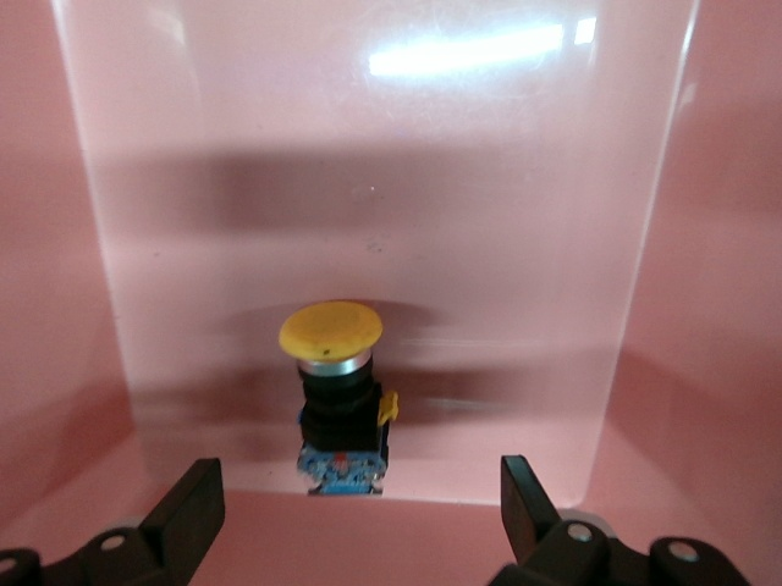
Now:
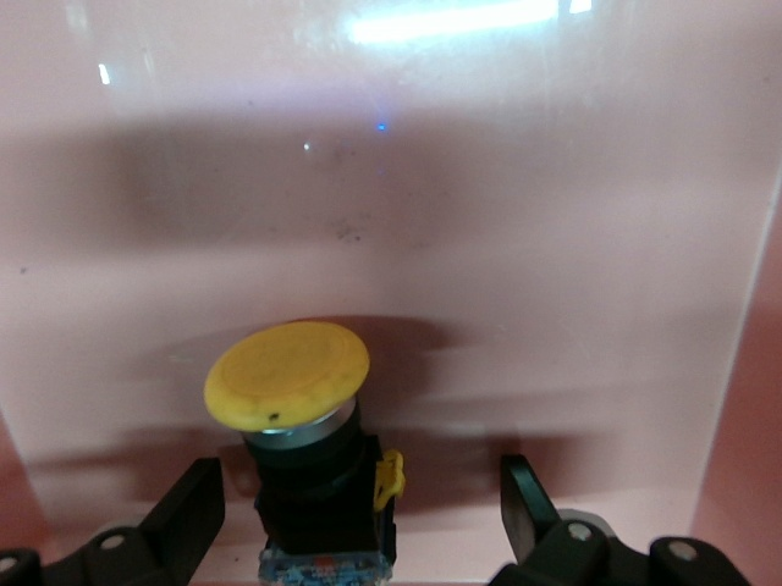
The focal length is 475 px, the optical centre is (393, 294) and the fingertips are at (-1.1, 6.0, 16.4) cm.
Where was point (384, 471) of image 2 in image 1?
[385, 403]
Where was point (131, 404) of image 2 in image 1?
[211, 352]
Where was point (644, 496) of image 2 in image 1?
[564, 428]
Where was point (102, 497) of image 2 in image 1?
[181, 417]
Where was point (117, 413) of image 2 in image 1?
[201, 357]
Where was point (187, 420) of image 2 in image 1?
[250, 365]
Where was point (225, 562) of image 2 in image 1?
[262, 474]
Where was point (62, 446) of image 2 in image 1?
[159, 378]
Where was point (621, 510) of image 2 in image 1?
[547, 439]
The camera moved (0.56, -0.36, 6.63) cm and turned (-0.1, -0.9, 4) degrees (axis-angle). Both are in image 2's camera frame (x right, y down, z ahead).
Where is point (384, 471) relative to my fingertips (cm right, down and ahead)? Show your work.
In image 1: (385, 403)
Lens distortion: small
Without the rotation = (385, 403) rotated by (0.1, 0.9, -4) degrees = (400, 402)
Disparity in y = 402 - 471 = -69 px
Pixels from centre = 402 - 294 = 108 px
Depth = (focal length * move down - pixels from centre * move ahead) / disparity = (475 * (-0.36) - 108 * 6.63) / (-69) = (-171 - 716.04) / (-69) = -887.04 / (-69) = 12.9 cm
Right of the camera = (x - centre x) * depth / focal length = (384 - 393) * 12.9 / 475 = -0.2 cm
Down from the camera = (y - centre y) * depth / focal length = (471 - 294) * 12.9 / 475 = 4.8 cm
Offset = (right, down, depth) - fingertips = (-0.2, 4.8, 12.9) - (-1.1, 6.0, 16.4) = (0.9, -1.2, -3.5) cm
Between the fingers? maybe
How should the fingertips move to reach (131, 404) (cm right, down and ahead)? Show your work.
In image 1: (211, 352)
Lens distortion: small
Without the rotation = (211, 352) rotated by (0.1, 0.9, -4) degrees = (224, 363)
Disparity in x = 224 - 131 = 93 px
Pixels from centre = 224 - 393 = -169 px
Depth = (focal length * move right - pixels from centre * move ahead) / disparity = (475 * 0.56 - (-169) * 6.63) / 93 = (266 - (-1120.47)) / 93 = 1386.47 / 93 = 14.9 cm
Right of the camera = (x - centre x) * depth / focal length = (131 - 393) * 14.9 / 475 = -8.2 cm
Down from the camera = (y - centre y) * depth / focal length = (404 - 294) * 14.9 / 475 = 3.5 cm
Offset = (right, down, depth) - fingertips = (-8.2, 3.5, 14.9) - (-1.1, 6.0, 16.4) = (-7.1, -2.5, -1.5) cm
Between the fingers? no
